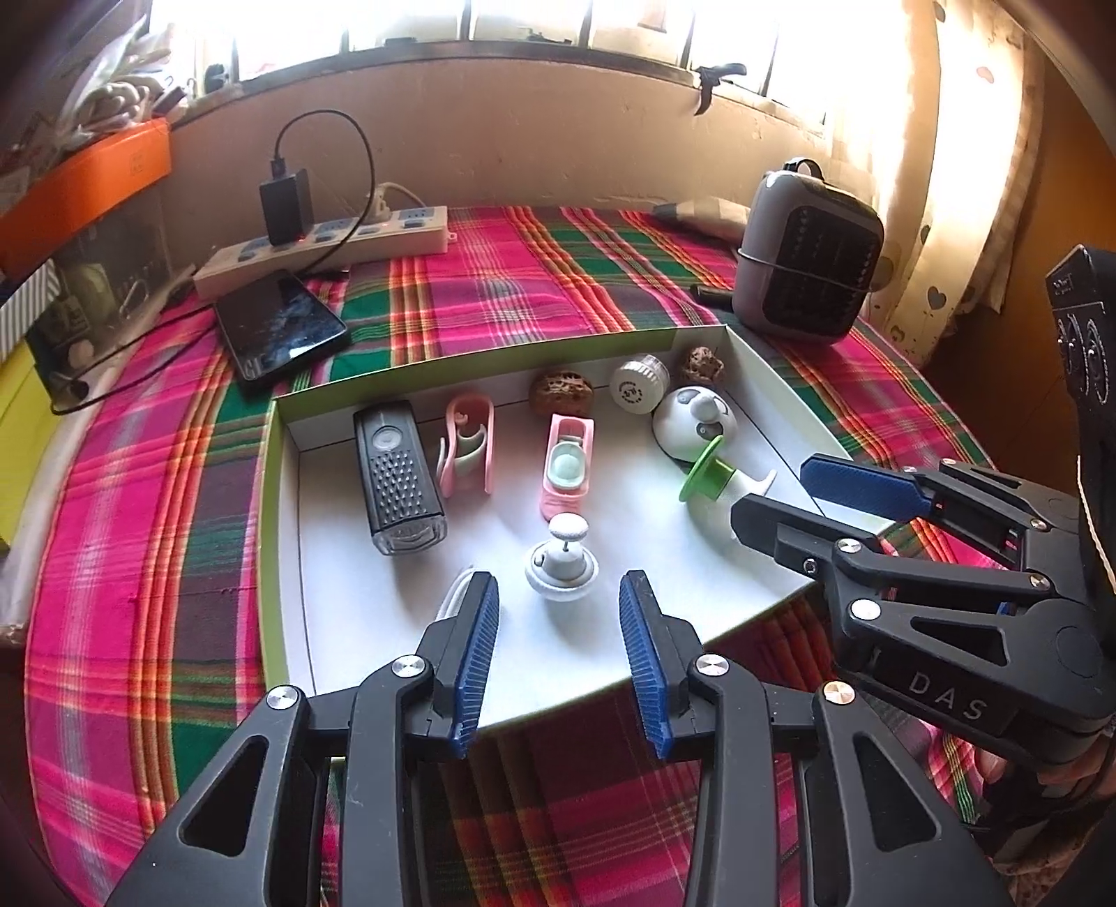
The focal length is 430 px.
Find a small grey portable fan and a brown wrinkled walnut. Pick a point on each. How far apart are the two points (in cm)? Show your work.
Small grey portable fan: pixel (808, 256), depth ≈ 23.7 cm
Brown wrinkled walnut: pixel (559, 391), depth ≈ 18.7 cm
Gap across the image ≈ 21.1 cm
Depth gap = 23.7 − 18.7 = 5.0 cm
Total distance = √(gap across the image² + depth gap²) = √(21.1² + 5.0²) = 21.7 cm
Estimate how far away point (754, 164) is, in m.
0.461
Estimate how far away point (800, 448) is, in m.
0.195
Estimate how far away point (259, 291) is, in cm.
26.1
